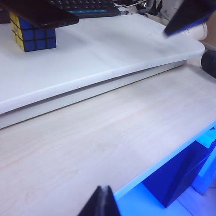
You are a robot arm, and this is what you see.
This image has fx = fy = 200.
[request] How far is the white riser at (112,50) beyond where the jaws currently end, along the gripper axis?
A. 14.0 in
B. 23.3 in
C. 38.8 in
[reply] A.
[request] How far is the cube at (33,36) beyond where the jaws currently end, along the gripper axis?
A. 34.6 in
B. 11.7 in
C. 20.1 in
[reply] B.
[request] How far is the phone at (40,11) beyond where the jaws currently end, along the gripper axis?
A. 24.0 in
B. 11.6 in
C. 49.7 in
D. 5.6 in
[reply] B.
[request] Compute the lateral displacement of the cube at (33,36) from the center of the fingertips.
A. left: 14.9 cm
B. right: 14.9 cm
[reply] A.
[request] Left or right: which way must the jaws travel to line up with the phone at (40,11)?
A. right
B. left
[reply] B.
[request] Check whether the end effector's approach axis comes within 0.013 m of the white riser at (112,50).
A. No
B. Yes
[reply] A.
